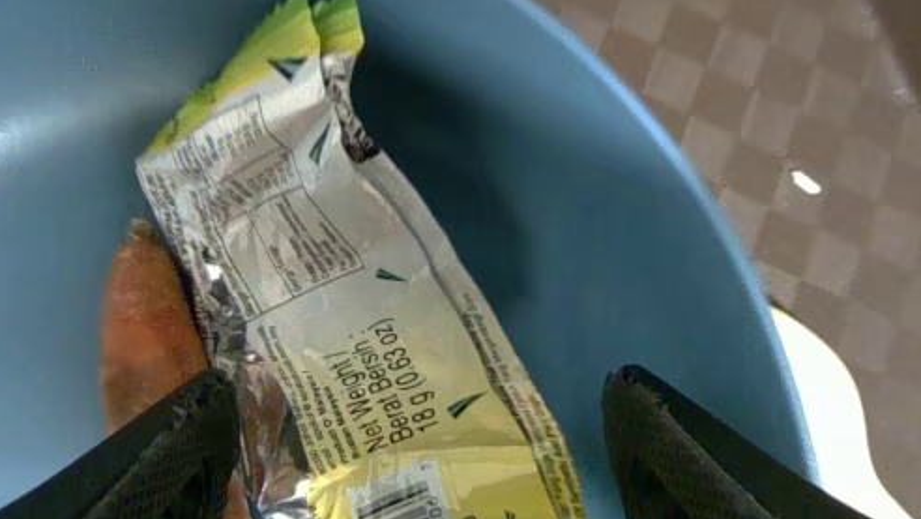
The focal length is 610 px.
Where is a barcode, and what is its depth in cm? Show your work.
Position in the image: (388, 493)
Edge pixels: (350, 491), (444, 491)
Size in the image = 444 − 350 = 94 px
True size ≈ 1.5 cm
Distance from the camera = focal length × true size / size in the image = 610 × 1.5 / 94 = 9.7 cm
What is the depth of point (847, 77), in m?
0.146
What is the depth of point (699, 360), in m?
0.092
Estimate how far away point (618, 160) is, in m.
0.091
